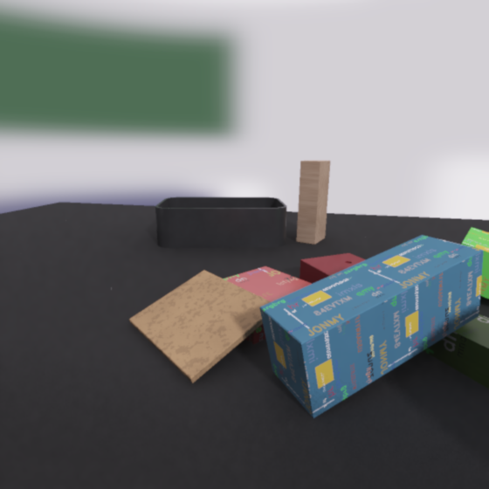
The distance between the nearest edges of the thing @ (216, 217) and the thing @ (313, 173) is 0.7 in.
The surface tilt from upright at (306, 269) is 1°.
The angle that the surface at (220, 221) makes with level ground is 90°.
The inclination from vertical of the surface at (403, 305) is 0°.
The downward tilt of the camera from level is 16°.
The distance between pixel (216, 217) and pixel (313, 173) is 5.9 in.
